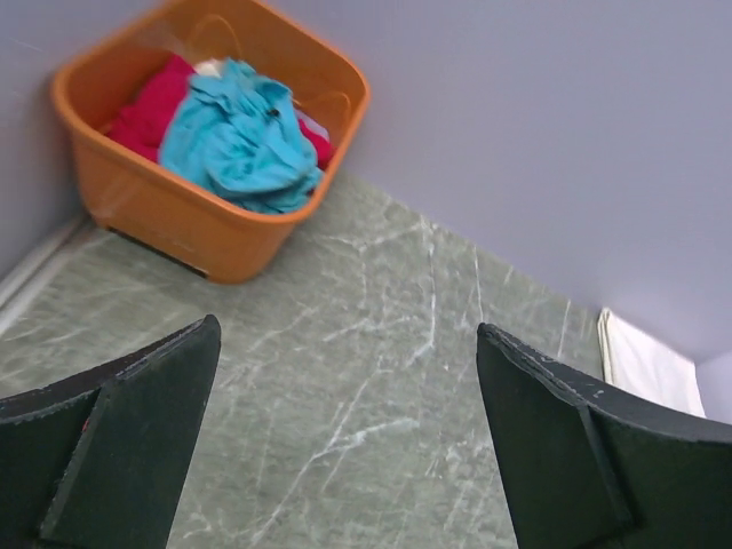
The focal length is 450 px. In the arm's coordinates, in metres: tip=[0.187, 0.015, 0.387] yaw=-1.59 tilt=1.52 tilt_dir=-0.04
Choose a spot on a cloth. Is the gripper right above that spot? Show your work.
Cloth: at (235, 142)
Going straight down, the gripper lands at: (172, 502)
Offset right in the picture ≈ -0.043 m (measured parallel to the ground, though from here the point appears right of the landing spot)
Offset up in the picture ≈ 0.359 m
Picture right, in the arm's axes = (cos(yaw), sin(yaw)) = (cos(-1.59), sin(-1.59)) = (-0.019, -1.000)
Picture up, in the arm's axes = (-sin(yaw), cos(yaw)) = (1.000, -0.019)
Move = offset right × picture right + offset up × picture up = -0.043 × (-0.019, -1.000) + 0.359 × (1.000, -0.019) = (0.360, 0.036) m
New position = tip + move = (0.187, 0.015) + (0.360, 0.036) = (0.547, 0.051) m
Length of the move = √(0.360² + 0.036²) = 0.362 m
Lined up (within 0.02 m)? 0.362 ≥ 0.02, so no
